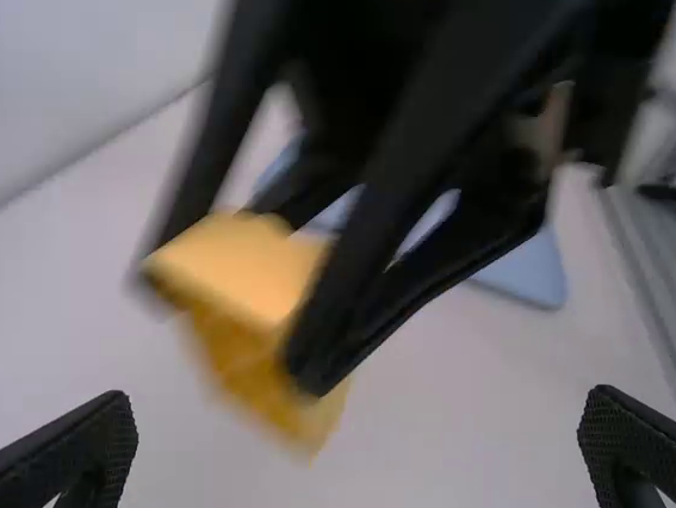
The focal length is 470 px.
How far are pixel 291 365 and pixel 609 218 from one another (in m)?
0.784

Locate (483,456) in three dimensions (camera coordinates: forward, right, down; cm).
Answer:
(35.8, 11.3, 15.7)

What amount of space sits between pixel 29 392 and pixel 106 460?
0.287 meters

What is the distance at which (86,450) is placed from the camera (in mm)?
81

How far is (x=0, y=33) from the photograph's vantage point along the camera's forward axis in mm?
398

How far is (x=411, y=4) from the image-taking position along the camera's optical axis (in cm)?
10.0

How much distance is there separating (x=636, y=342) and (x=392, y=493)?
360mm

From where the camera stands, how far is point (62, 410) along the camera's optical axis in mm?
313

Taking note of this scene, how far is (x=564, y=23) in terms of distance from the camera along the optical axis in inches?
2.88

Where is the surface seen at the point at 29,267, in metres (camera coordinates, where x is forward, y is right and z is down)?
(0.396, -0.258, 0.011)

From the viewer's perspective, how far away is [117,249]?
1.423 feet

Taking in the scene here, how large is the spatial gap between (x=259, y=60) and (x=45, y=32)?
46.0cm

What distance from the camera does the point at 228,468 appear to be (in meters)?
0.309

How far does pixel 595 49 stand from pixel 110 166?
53.3 centimetres

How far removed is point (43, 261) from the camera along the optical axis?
15.91 inches

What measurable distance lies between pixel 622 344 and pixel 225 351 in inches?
21.25

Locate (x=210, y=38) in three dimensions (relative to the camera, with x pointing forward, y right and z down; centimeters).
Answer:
(72.9, -20.0, -33.8)

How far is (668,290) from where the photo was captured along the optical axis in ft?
1.870

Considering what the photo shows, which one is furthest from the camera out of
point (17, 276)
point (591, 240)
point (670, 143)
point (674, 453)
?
point (670, 143)

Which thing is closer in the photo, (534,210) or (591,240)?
(534,210)

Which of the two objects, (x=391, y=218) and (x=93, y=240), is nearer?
(x=391, y=218)

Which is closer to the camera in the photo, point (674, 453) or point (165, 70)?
point (674, 453)

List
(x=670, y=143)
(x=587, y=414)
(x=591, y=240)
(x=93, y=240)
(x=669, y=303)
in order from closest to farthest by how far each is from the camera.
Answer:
(x=587, y=414) < (x=93, y=240) < (x=669, y=303) < (x=591, y=240) < (x=670, y=143)
